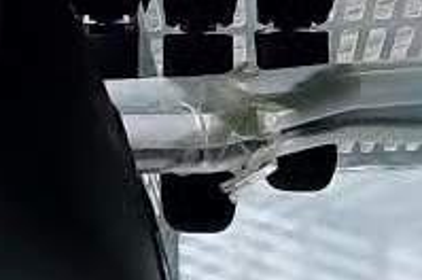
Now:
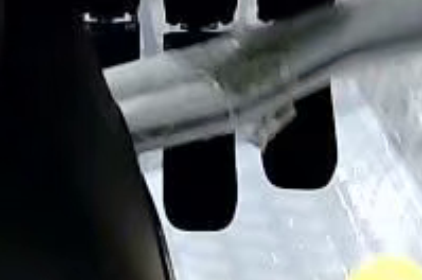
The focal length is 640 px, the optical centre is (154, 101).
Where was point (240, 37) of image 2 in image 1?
moved
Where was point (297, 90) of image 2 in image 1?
moved
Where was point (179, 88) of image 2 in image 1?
moved
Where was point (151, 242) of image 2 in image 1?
on the gripper
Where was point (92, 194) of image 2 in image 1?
on the gripper
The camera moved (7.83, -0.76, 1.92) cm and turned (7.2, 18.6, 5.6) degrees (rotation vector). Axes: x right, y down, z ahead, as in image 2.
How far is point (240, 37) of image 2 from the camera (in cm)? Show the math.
In image 1: it moved, so can't triangulate
Depth by eye ≈ 10.2 cm
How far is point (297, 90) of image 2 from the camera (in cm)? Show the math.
In image 1: it moved, so can't triangulate
Depth by eye ≈ 10.1 cm
